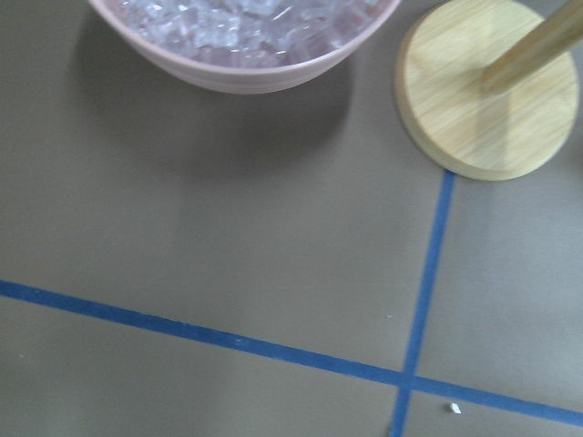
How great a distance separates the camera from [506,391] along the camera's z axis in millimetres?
304

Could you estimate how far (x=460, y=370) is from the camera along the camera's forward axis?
0.302m

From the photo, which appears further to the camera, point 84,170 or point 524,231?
point 524,231

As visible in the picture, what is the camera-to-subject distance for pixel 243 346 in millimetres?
288

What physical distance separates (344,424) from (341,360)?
0.042 meters

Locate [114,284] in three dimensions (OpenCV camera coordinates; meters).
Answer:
(-0.120, 0.045, 0.284)

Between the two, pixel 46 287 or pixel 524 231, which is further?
pixel 524 231

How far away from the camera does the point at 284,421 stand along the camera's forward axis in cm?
28.4

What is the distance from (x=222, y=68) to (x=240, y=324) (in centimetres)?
16.7

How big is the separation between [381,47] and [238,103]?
0.122 metres

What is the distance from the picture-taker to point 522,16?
335 mm

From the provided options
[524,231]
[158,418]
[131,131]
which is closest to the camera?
[158,418]

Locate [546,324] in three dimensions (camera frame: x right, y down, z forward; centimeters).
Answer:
(19.0, 8.0, 31.4)

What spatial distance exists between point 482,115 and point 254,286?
21.3cm

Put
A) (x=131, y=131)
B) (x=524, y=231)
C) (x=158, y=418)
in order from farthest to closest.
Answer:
(x=524, y=231) → (x=131, y=131) → (x=158, y=418)

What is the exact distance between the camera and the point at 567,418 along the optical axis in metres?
0.306

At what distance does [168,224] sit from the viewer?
0.294 m

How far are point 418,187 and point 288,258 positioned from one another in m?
0.113

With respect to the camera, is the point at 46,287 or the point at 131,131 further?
the point at 131,131

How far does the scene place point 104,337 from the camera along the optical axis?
0.913 ft

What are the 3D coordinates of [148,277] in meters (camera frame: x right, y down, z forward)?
(-0.098, 0.041, 0.287)

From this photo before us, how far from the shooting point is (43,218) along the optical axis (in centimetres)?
28.5

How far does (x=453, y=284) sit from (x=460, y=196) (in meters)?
0.067
